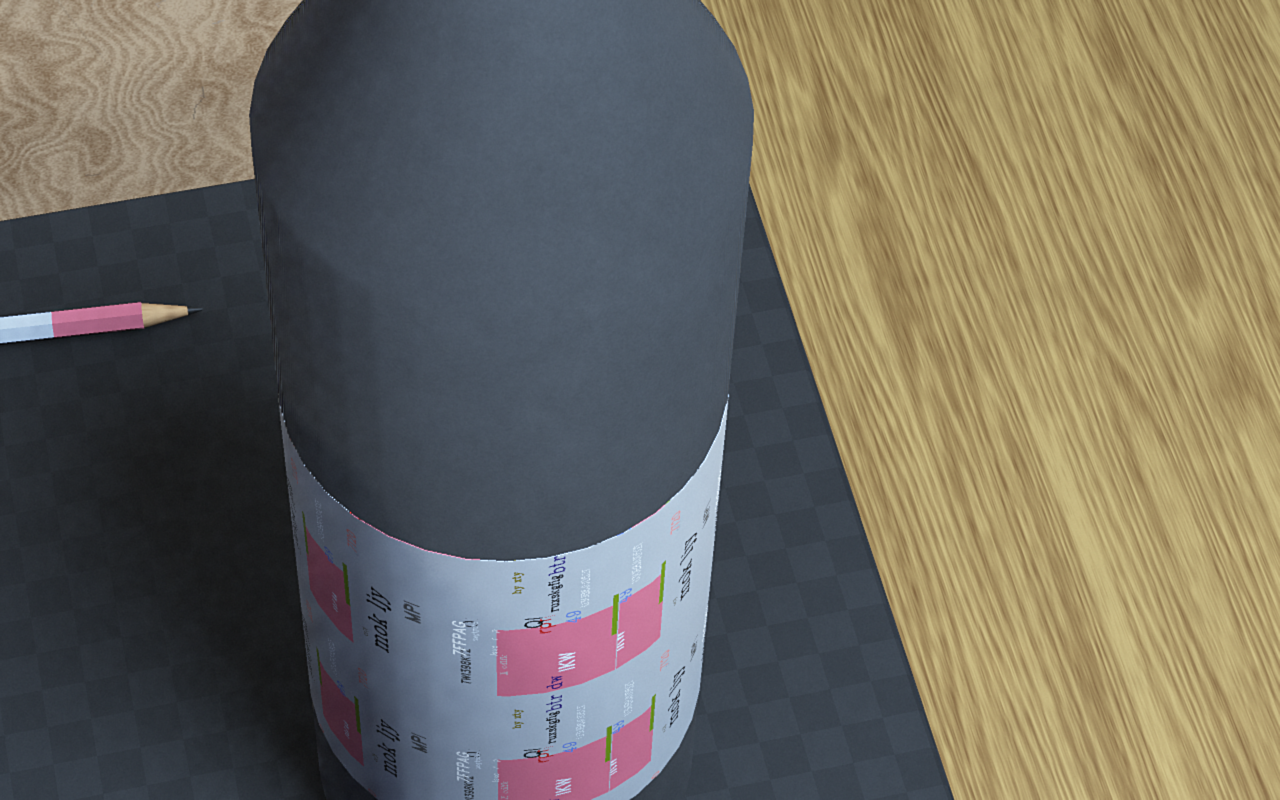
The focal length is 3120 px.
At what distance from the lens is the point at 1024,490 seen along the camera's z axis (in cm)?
161.5

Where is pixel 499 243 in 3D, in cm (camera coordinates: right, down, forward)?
(-2.3, -2.6, 51.3)

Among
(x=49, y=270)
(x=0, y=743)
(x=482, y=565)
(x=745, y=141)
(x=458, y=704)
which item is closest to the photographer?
(x=745, y=141)

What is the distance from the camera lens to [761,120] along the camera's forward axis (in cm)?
175.0

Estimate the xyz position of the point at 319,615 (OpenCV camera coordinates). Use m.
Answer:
(-0.066, 0.044, 0.640)

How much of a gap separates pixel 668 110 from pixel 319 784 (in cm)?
26.4

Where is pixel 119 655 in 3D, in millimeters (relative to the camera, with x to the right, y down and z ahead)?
(-124, 61, 746)

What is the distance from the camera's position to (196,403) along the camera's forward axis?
0.788 metres

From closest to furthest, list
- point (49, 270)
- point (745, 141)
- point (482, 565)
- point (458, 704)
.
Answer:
point (745, 141) < point (482, 565) < point (458, 704) < point (49, 270)

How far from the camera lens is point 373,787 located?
67.9 cm

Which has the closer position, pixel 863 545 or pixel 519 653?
pixel 519 653

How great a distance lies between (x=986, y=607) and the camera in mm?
1574

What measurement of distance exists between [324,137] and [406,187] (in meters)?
0.018

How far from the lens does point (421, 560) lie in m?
0.587

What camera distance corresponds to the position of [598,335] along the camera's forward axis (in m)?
0.530

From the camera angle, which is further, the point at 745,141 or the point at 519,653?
the point at 519,653

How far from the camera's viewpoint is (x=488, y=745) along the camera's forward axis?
64.3 cm

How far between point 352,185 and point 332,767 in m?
0.217

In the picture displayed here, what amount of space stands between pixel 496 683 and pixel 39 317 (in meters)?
0.226

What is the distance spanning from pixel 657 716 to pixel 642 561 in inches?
2.82

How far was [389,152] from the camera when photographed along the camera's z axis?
511mm

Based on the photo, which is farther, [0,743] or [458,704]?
[0,743]

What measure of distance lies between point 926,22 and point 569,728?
120.2cm
